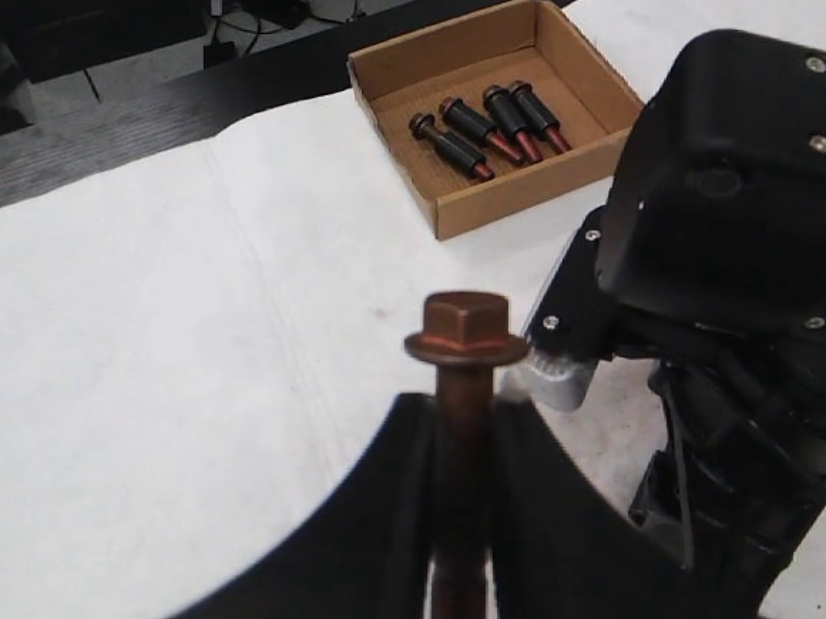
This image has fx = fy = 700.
- Am I right that the cardboard box is wider than 38 cm?
- no
- Tell which is farther away: the cardboard box or the white cloth at (208,303).
- Probably the cardboard box.
